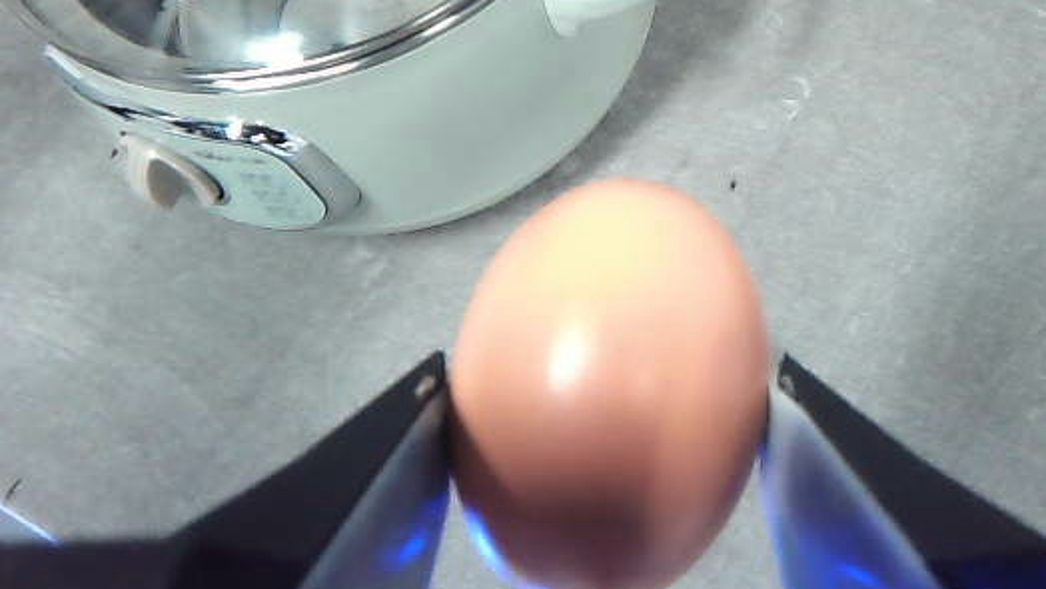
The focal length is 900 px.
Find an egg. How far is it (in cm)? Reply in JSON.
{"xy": [611, 364], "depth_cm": 10.3}
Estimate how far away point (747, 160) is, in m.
0.40
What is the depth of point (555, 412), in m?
0.10
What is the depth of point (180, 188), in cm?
33.3
